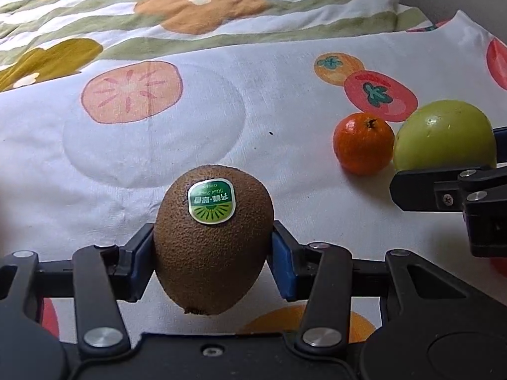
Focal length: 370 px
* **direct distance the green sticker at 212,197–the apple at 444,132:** 10.6 centimetres
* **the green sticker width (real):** 1.6 centimetres
